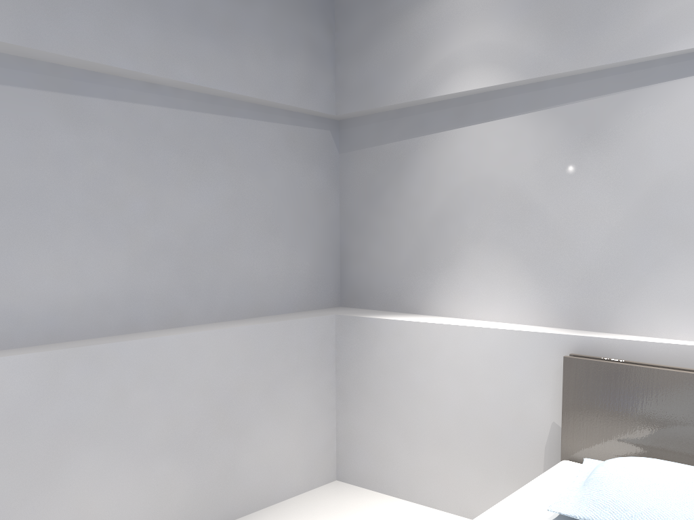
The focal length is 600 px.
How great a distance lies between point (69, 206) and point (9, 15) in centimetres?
71

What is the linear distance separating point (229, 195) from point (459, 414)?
1525 mm

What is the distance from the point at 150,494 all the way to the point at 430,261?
1.70m

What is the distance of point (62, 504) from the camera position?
2256mm

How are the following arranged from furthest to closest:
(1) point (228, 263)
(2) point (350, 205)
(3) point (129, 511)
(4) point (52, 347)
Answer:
(2) point (350, 205) → (1) point (228, 263) → (3) point (129, 511) → (4) point (52, 347)

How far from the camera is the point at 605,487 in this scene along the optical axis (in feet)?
6.06

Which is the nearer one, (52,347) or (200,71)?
(52,347)

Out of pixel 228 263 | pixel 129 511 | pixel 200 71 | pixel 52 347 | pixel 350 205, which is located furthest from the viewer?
pixel 350 205

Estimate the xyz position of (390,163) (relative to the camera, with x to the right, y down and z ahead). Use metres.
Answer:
(0.24, -0.53, 3.28)

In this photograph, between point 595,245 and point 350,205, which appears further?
point 350,205

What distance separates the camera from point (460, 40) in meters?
2.85

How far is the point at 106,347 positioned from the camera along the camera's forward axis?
2.36 m

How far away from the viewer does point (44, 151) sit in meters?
2.33

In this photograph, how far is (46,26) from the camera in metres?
2.20

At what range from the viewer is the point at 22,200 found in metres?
2.28

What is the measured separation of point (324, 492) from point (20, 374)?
161 cm

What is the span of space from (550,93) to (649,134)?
0.47m

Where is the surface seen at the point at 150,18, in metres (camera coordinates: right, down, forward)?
(-0.82, -1.01, 2.52)

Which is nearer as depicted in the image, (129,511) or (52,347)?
(52,347)

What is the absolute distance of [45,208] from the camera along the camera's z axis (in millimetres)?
2336

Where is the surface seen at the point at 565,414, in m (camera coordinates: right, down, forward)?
(0.88, 0.62, 2.42)

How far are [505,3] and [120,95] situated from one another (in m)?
1.74

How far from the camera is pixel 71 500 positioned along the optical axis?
2.28 metres
